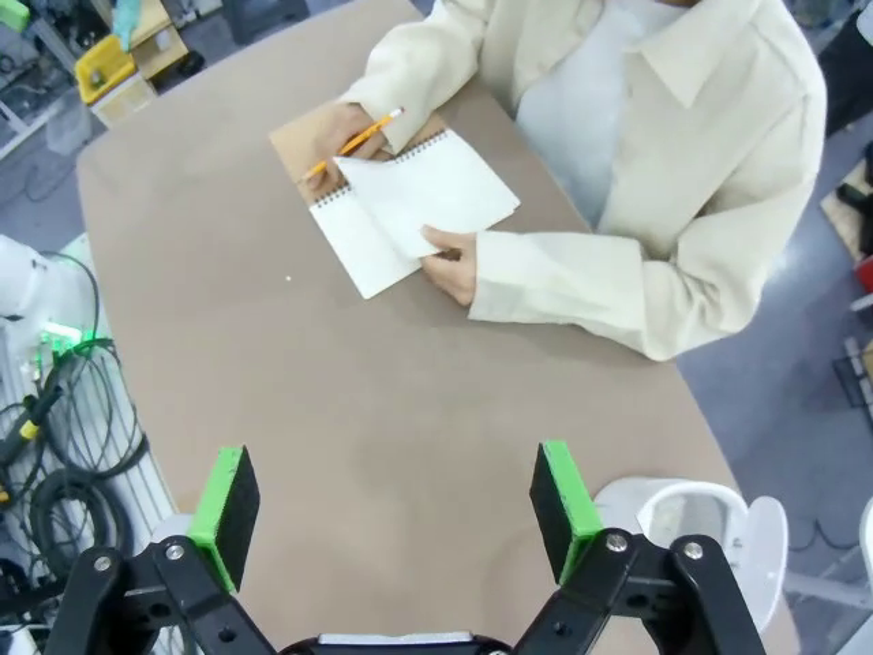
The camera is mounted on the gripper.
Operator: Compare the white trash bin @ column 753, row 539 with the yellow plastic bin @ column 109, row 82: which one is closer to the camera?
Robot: For the white trash bin @ column 753, row 539 versus the yellow plastic bin @ column 109, row 82, closer to the camera is the white trash bin.
